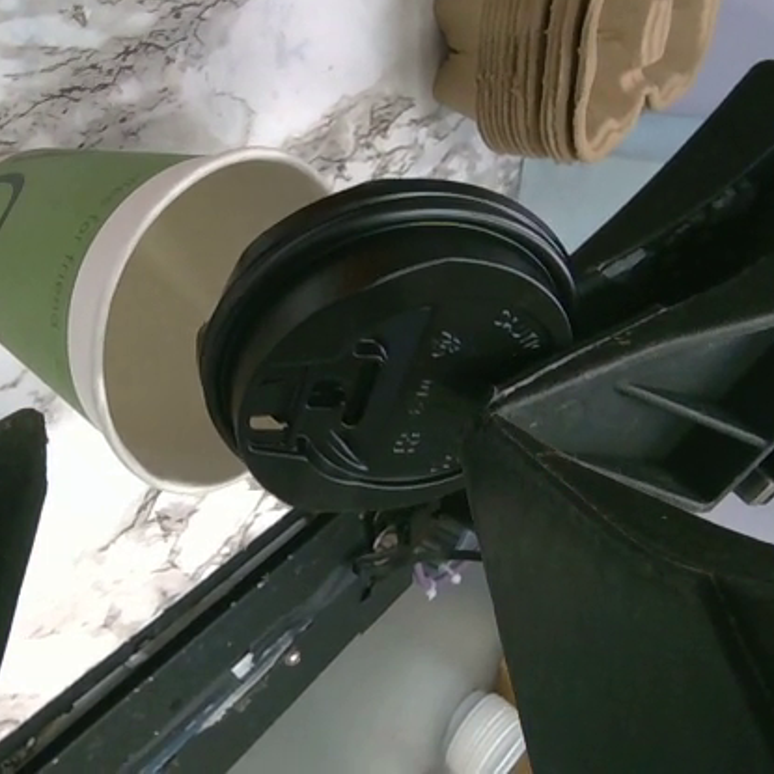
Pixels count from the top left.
how much left or right till im lined up with the black lid located at (401, 345)
Answer:
right by 30 millimeters
How far does the takeout coffee cup located at (47, 280) sit to either side of the jaws?
Answer:
left by 49 millimeters
Suppose you drive the end effector forward by 20 millimeters. Would you still come up short of the takeout coffee cup located at (47, 280)? (yes/no)
Answer:
yes
What is the projected distance from the fingertips to the black lid located at (401, 345) along the approach direction?
Answer:
10 millimeters
